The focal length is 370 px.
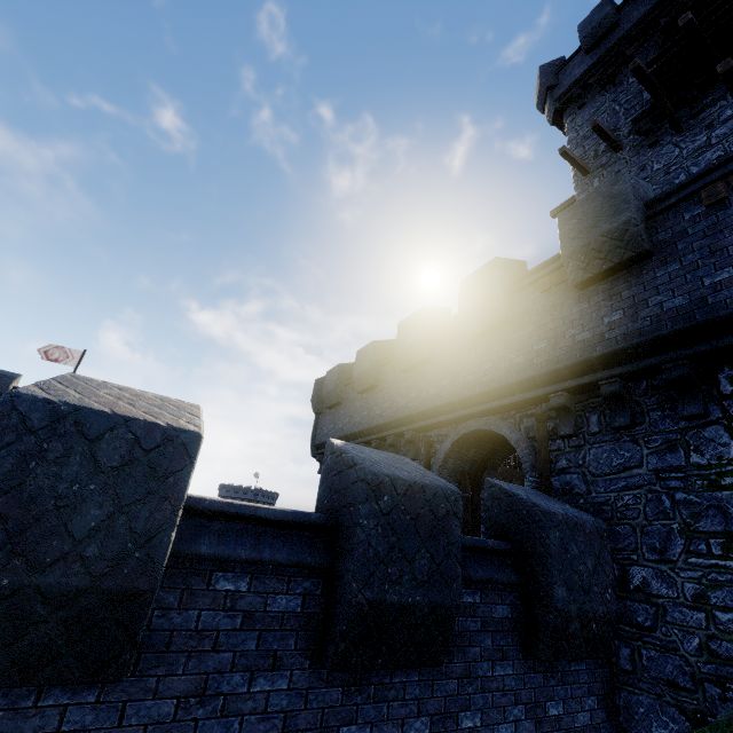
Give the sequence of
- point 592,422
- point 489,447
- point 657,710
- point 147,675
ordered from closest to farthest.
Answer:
1. point 147,675
2. point 657,710
3. point 592,422
4. point 489,447

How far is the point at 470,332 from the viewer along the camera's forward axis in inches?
379

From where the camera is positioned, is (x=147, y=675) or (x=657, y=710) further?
(x=657, y=710)

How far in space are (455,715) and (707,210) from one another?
8.04m

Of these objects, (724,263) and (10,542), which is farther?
(724,263)

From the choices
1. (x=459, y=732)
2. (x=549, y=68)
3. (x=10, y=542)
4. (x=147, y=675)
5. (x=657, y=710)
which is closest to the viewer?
(x=10, y=542)

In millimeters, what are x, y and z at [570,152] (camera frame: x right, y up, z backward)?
(7944, 8301, -14242)

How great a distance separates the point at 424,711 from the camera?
12.8 ft

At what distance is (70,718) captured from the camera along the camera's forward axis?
2.63 metres

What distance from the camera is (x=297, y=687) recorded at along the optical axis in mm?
3389

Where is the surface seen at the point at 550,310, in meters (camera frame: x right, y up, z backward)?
(4.00, 1.21, -7.98)

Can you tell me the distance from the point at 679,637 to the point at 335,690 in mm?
4838

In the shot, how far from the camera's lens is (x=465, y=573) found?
15.1 feet

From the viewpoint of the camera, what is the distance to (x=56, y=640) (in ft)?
8.01

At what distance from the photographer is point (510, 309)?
8922 millimetres

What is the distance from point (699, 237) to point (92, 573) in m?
8.71

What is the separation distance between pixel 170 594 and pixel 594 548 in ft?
18.1

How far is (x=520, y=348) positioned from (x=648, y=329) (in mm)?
2562

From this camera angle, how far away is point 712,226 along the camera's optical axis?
5.77 m

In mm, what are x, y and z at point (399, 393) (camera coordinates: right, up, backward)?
(1097, -905, -12320)

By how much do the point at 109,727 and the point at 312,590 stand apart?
5.67 ft

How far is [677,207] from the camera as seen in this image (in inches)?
249

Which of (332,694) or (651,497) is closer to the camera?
(332,694)
